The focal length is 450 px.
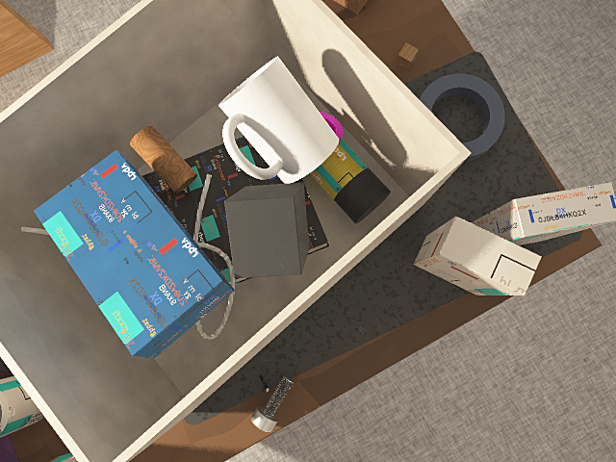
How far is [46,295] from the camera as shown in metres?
0.485

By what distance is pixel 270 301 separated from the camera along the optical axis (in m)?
0.580

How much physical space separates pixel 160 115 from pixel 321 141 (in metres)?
0.240

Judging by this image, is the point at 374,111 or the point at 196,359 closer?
the point at 374,111

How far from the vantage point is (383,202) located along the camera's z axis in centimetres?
58.7

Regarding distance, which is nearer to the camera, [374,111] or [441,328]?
[374,111]

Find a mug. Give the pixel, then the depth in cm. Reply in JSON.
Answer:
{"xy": [277, 125], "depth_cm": 40.9}

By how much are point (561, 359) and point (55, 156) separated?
1286 millimetres

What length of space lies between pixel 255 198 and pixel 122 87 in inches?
8.42

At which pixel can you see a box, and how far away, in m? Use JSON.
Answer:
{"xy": [268, 230], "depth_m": 0.381}

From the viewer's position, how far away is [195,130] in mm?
620

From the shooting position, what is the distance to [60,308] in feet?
1.599

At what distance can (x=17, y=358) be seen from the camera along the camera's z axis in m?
0.378

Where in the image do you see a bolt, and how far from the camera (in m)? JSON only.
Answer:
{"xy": [273, 403], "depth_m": 0.545}

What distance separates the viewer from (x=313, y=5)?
0.403 metres

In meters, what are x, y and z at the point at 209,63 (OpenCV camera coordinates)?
(-0.117, -0.201, 0.540)

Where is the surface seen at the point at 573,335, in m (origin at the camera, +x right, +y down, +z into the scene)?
(0.740, 0.291, 1.216)

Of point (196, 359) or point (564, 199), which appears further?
point (196, 359)

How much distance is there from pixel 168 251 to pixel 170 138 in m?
0.264

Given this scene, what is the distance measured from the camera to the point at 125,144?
1.821 feet
